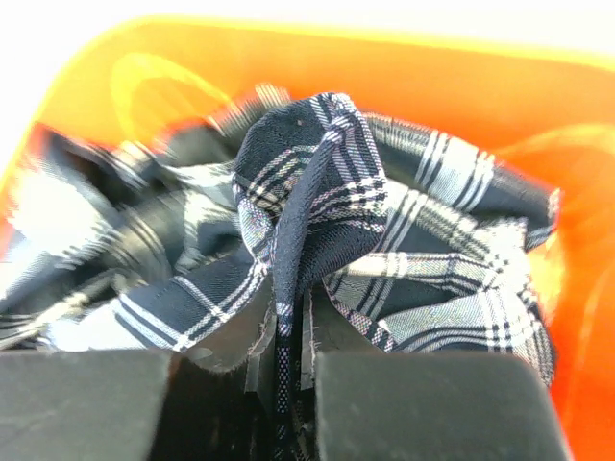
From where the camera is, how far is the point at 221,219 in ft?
0.792

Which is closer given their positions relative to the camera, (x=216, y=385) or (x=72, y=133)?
(x=216, y=385)

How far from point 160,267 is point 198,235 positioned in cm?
3.5

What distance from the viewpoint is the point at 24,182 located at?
239mm

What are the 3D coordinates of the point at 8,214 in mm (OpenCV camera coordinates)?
(-191, -12, 238)

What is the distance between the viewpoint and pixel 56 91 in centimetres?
24.3

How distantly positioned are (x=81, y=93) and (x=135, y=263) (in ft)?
0.398

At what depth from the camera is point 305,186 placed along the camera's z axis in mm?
106

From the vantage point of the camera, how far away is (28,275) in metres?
0.233

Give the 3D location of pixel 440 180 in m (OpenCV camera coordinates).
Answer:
(0.070, -0.028, 0.203)

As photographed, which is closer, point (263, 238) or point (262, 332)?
point (262, 332)

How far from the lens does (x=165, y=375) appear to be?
3.3 centimetres

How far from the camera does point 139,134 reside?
11.80 inches

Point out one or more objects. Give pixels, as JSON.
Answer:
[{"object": "plaid pleated skirt", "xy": [317, 192]}]

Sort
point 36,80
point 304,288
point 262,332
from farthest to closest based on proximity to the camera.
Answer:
1. point 36,80
2. point 304,288
3. point 262,332

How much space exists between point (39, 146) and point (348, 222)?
22.4 cm

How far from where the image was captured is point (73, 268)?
0.241m

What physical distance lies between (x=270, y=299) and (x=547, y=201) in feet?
0.568
